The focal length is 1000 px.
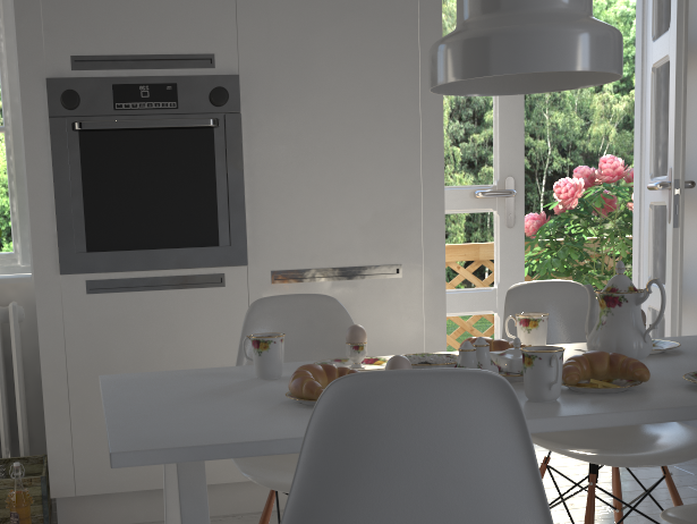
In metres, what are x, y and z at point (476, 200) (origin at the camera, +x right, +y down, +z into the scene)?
(0.54, -0.26, 4.40)

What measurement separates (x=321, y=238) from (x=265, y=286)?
0.24 metres

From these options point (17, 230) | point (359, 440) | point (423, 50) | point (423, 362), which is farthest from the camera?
point (17, 230)

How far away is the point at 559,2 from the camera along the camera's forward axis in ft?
6.44

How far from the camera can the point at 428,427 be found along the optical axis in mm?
1398

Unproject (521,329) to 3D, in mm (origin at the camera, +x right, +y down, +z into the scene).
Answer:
(407, 161, 2409)

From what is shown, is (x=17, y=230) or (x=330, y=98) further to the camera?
(x=17, y=230)

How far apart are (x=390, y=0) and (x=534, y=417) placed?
6.74 feet

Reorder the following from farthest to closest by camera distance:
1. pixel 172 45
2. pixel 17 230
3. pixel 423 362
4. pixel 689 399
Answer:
pixel 17 230 > pixel 172 45 > pixel 423 362 > pixel 689 399

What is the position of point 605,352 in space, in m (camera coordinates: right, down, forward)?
(0.50, 0.18, 1.99)

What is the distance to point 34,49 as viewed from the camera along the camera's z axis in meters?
3.12

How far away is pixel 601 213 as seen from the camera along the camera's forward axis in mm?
6002

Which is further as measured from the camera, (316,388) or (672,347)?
(672,347)

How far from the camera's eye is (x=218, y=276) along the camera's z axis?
329cm

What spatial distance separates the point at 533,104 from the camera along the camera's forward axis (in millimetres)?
13486

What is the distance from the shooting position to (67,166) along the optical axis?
314 cm

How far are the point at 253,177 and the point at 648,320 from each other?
2.09 m

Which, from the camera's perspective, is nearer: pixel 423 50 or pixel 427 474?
pixel 427 474

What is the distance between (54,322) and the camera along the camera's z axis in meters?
3.16

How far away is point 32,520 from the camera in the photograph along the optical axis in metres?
3.17

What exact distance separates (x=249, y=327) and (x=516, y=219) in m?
2.11

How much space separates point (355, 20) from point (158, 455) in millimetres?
2173

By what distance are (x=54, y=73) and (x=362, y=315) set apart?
1.26m
